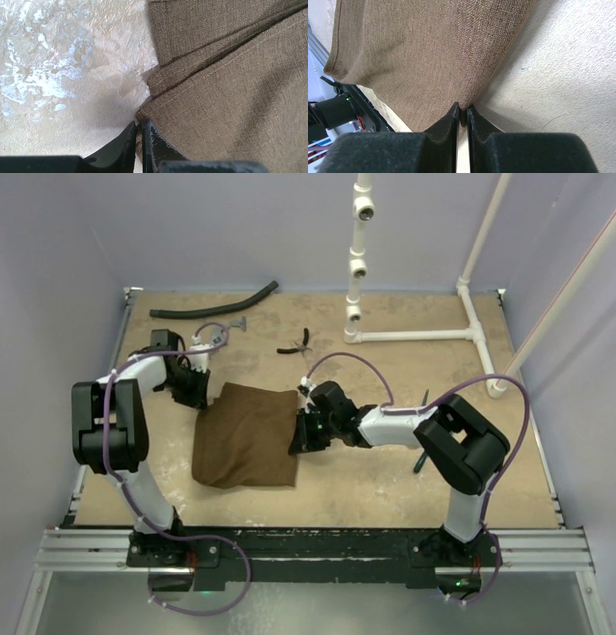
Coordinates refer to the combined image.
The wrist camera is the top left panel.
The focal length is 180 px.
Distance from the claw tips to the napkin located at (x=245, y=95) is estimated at 9.2 centimeters.
